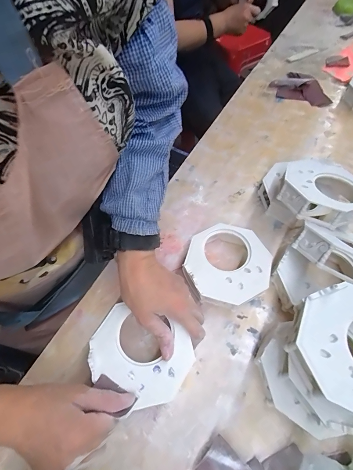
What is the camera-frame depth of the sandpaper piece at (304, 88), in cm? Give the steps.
Edge pixels: (268, 86), (332, 101)
True span across the line of sight ≈ 15.4 cm
Span in pixels = sqrt((332 - 268)^2 + (101 - 86)^2) = 66 px
Focal length ≈ 270 px
Distance = focal length * true span / span in pixels = 270 * 15.4 / 66 = 63.0 cm
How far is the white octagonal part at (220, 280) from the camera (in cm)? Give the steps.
Edge pixels: (182, 264), (271, 264)
True span across the line of sight ≈ 12.9 cm
Span in pixels = 271 - 182 = 89 px
Distance = focal length * true span / span in pixels = 270 * 12.9 / 89 = 39.1 cm
